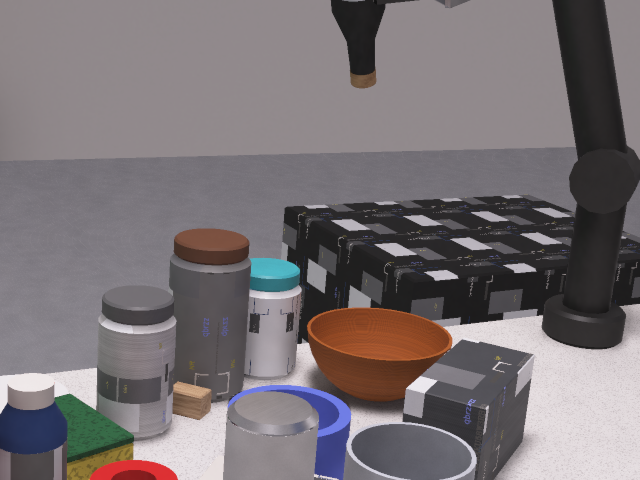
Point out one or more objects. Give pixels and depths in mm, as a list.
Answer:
- box (476, 400): 779 mm

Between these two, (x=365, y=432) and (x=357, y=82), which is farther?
(x=357, y=82)

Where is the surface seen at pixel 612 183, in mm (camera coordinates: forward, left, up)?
(1082, -297, 57)

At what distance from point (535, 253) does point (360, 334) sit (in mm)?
1087

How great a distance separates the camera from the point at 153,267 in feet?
12.428

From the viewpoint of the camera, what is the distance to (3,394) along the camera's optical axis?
2.955 ft

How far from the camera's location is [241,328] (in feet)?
3.017

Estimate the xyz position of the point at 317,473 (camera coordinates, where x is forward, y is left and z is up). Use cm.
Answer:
(78.2, 0.2, -17.1)

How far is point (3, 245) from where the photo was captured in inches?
153.41

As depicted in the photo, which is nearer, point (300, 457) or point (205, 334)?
point (300, 457)

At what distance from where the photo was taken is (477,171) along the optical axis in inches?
231.91

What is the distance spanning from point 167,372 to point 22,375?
0.153m

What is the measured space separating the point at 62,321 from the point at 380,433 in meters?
2.627

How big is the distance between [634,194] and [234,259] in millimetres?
5054

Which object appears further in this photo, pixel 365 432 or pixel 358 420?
pixel 358 420

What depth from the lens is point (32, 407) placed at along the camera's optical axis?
693 millimetres

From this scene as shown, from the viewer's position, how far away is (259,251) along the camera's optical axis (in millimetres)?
4082

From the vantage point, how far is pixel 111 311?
819mm
